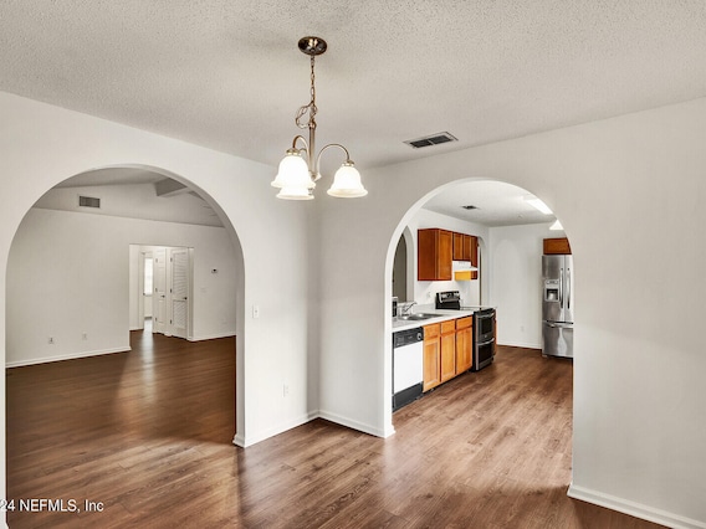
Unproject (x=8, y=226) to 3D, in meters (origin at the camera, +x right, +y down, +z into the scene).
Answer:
(-1.98, -0.22, 2.44)

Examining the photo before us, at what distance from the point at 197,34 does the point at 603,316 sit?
2850mm

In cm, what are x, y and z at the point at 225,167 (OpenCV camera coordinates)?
(-110, -84, 360)

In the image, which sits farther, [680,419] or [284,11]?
[680,419]

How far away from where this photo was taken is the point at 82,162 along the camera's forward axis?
9.06ft

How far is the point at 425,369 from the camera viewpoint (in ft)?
16.4

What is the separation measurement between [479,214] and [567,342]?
2696 millimetres

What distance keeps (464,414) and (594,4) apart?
12.7ft

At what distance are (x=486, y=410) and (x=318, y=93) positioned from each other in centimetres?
375

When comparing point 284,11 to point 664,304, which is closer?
point 284,11

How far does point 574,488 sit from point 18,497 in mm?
3785

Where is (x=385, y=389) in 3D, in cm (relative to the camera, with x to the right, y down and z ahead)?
(31, 117, 384)

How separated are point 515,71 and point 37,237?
25.2ft

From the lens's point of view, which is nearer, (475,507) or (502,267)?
(475,507)

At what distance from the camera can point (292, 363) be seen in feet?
13.6

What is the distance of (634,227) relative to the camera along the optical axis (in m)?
2.58

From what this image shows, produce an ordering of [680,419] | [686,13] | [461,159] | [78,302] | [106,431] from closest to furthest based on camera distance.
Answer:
[686,13]
[680,419]
[461,159]
[106,431]
[78,302]

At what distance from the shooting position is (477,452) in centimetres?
345

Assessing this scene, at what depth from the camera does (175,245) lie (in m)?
8.71

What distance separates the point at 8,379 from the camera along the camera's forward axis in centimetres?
597

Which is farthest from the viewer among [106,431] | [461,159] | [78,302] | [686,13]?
[78,302]

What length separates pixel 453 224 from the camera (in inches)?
292

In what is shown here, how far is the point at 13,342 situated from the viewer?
659cm
